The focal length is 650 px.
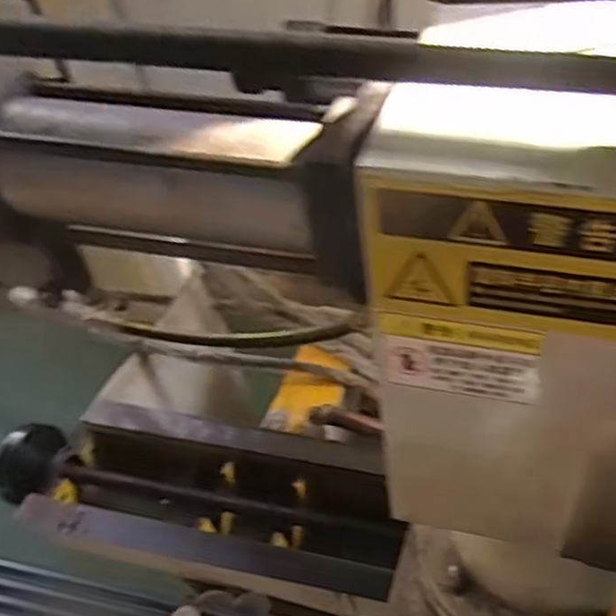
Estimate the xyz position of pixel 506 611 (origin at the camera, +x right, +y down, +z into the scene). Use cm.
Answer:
(24.9, 38.3, 74.3)

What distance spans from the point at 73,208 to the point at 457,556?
1.980 feet

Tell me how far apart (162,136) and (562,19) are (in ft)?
1.008

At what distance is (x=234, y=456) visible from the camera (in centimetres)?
115.2

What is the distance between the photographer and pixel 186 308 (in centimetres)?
146.6

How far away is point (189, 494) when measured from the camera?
115.8cm

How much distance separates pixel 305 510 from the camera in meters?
1.189

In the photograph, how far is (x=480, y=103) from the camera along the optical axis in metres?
0.437

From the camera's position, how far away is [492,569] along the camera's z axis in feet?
2.451

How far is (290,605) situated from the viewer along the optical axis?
1.004 metres

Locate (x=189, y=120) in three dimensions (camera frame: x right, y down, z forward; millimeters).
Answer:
(-79, -127, 523)

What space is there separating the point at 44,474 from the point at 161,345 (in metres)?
0.336

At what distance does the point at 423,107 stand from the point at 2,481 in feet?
3.395

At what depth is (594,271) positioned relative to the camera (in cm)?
38.2

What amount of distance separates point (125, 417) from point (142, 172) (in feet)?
2.555

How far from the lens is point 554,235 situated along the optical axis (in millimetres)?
374

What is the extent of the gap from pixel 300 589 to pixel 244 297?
2.393ft

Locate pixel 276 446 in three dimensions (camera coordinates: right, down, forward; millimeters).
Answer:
(-53, 256, 1170)
